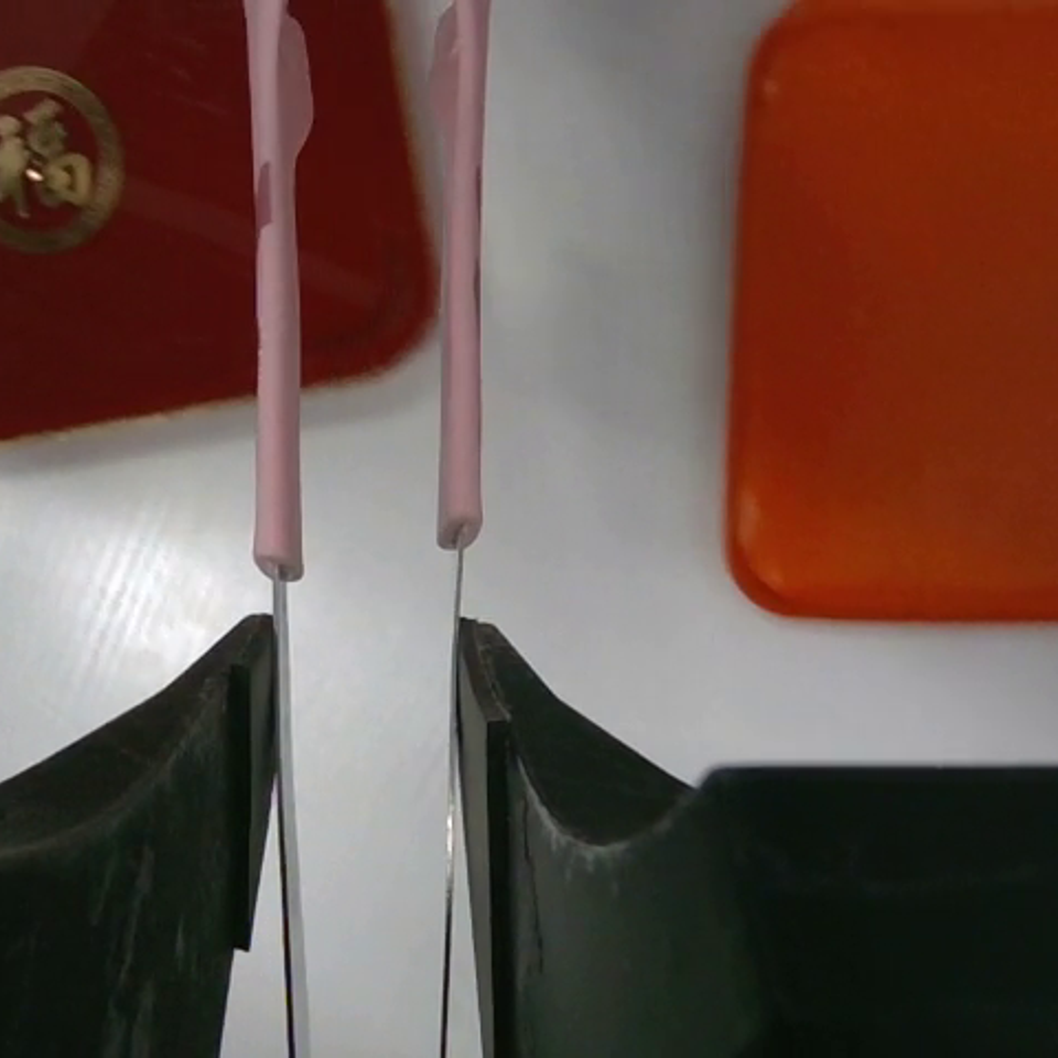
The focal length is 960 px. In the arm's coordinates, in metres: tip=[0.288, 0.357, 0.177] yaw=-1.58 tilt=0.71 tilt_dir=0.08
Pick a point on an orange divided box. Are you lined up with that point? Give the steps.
Orange divided box: at (1030, 441)
Where the gripper would land if lowered vertically: (431, 500)
Gap right in the image ≈ 0.188 m
Gap up in the image ≈ 0.021 m
Image right, in the arm's axes = (cos(yaw), sin(yaw)) = (cos(-1.58), sin(-1.58)) = (-0.009, -1.000)
Image up, in the arm's axes = (-sin(yaw), cos(yaw)) = (1.000, -0.009)
Move = gap right · image right + gap up · image up = 0.188 · (-0.009, -1.000) + 0.021 · (1.000, -0.009) = (0.019, -0.188) m
Goal = tip + move = (0.288, 0.357) + (0.019, -0.188) = (0.307, 0.169) m
Distance to move = √(0.019² + (-0.188)²) = 0.189 m
Lined up (within 0.02 m)? 0.189 ≥ 0.02, so no
